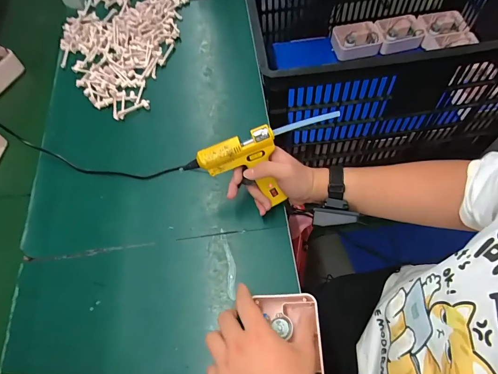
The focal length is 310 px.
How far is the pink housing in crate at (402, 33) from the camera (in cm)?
91.7
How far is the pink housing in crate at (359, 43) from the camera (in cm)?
91.6
